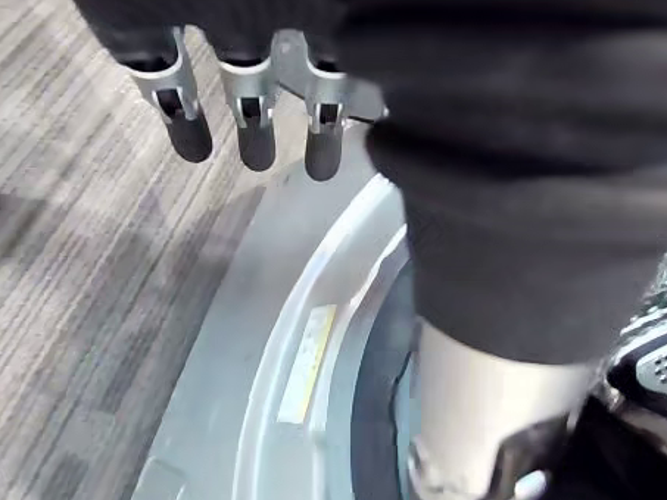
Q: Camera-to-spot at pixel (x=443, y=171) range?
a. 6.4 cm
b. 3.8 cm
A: a
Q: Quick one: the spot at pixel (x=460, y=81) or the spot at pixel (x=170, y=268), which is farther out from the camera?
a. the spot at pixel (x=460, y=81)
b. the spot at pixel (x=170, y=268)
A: b
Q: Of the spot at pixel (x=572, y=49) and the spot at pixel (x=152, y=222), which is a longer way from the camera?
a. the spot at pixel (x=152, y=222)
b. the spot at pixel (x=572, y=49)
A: a
